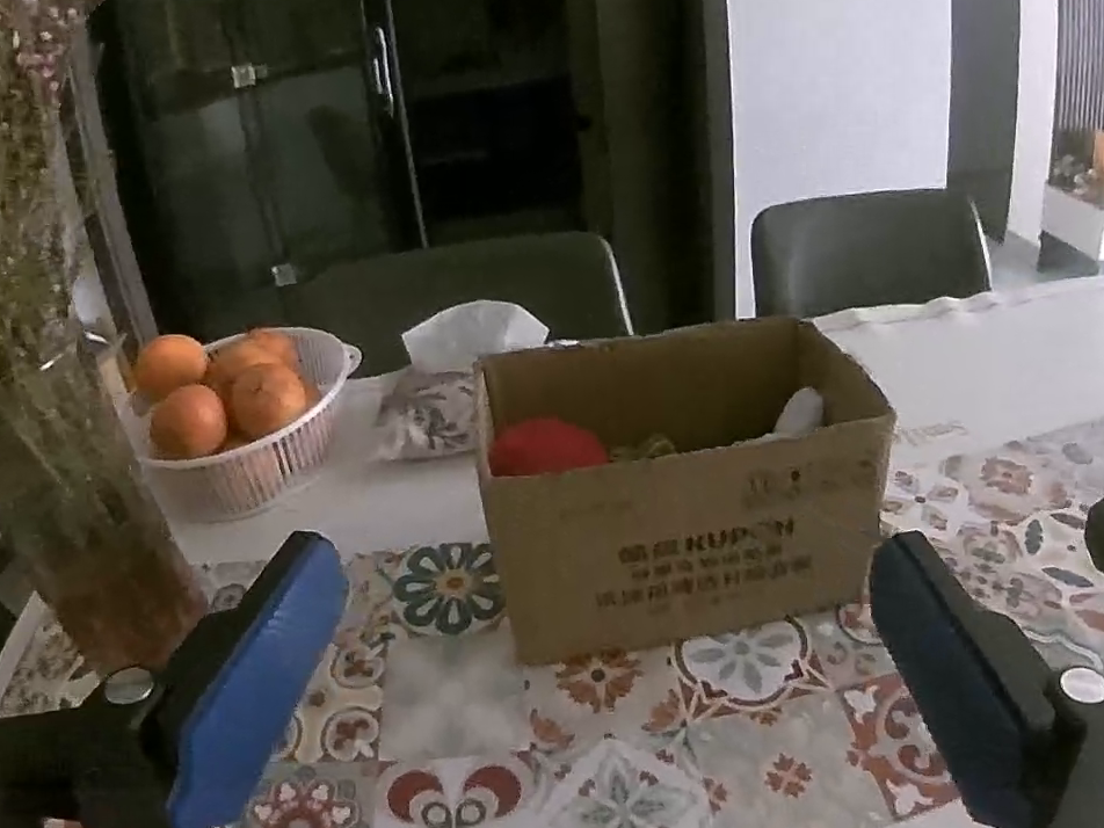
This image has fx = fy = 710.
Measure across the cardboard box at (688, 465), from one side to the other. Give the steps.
Real size ≈ 20.2 cm
Opposite edges: (668, 332), (715, 631)
Size in pixels = √((715 - 668)² + (631 - 332)²) = 303 px
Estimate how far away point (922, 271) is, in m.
0.890
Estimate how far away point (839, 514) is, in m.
0.393
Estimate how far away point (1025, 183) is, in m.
2.699
